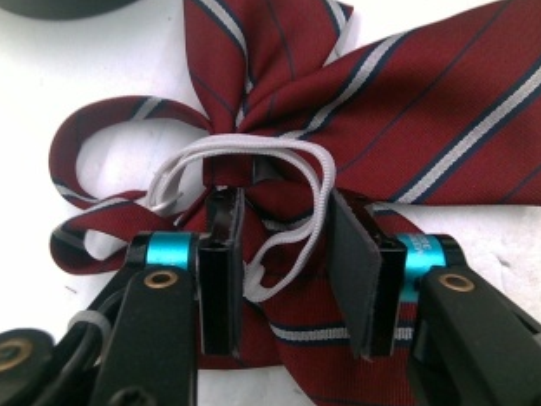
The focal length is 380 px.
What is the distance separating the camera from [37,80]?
0.478 ft

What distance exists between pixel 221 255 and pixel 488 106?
0.09 metres

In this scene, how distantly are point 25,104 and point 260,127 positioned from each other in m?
0.10

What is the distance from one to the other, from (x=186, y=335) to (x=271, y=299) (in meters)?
0.06

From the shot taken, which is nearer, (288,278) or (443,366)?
(443,366)

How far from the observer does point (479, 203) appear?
0.381 ft

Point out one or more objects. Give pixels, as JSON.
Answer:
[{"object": "dark red striped bow tie", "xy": [411, 124]}]

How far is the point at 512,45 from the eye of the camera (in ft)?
0.36

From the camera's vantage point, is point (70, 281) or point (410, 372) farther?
point (70, 281)

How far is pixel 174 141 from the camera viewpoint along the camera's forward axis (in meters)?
0.14

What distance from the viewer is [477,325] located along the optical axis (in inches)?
2.34

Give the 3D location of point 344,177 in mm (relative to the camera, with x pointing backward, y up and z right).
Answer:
(-120, 8, 23)

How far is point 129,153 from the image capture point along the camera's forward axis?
0.453 ft

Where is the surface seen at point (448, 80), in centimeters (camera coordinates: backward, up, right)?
(-11.2, 3.6, 5.2)

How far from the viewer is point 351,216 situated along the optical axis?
8.2cm

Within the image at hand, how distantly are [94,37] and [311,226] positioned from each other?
0.385ft

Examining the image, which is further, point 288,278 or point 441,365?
point 288,278

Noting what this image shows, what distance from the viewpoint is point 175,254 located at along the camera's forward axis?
7.6 centimetres
